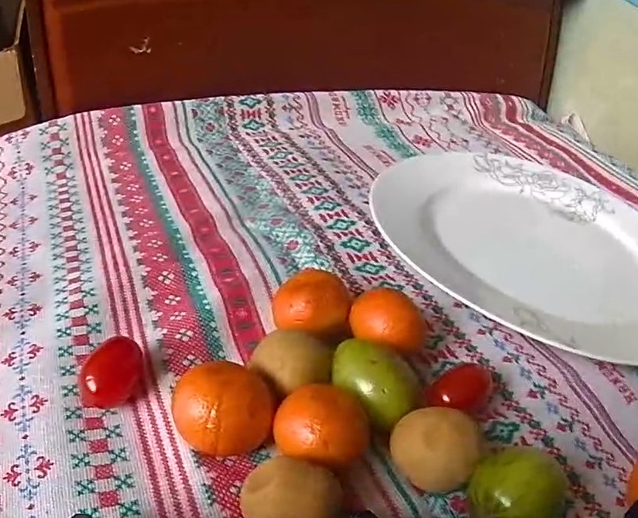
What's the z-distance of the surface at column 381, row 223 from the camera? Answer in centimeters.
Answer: 28.7 centimeters.
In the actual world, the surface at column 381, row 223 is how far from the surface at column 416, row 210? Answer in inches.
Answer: 1.5 inches.
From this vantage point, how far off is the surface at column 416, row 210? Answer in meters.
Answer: 0.317 meters.
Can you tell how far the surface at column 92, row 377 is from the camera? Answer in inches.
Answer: 7.3 inches.
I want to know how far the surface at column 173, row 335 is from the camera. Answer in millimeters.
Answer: 223 millimeters.
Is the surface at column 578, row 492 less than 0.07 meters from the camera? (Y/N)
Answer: N.
